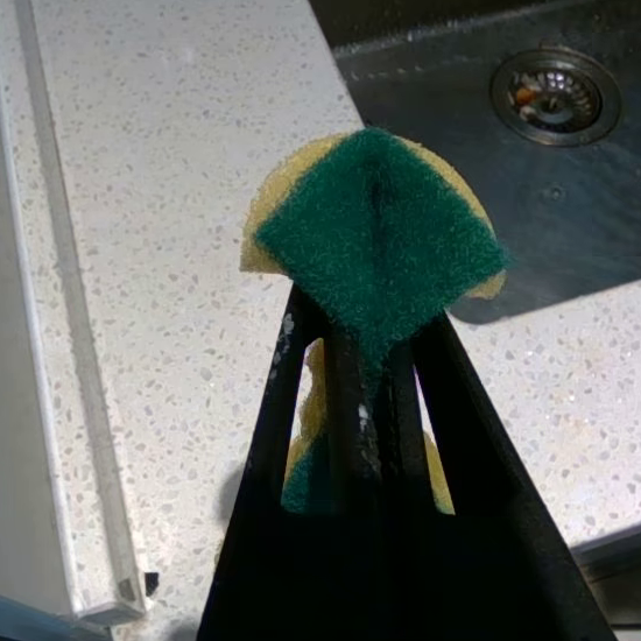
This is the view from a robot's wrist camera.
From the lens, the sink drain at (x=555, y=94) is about 69.8 centimeters away.
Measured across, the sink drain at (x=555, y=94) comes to 11.8 centimeters.
